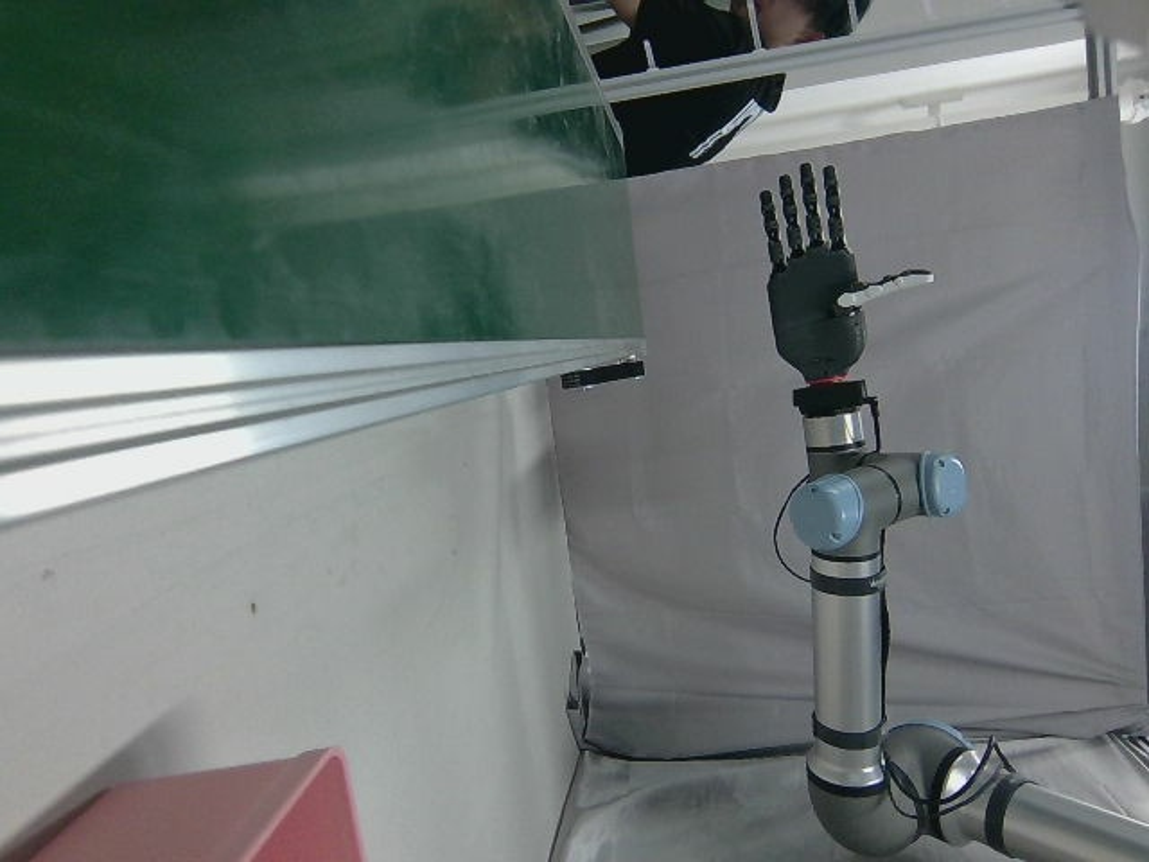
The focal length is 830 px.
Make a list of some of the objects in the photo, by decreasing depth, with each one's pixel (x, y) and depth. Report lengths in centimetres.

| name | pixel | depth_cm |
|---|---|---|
| gray curtain | [1022, 609] | 135.2 |
| pink box | [300, 809] | 36.9 |
| green chalkboard | [176, 175] | 12.8 |

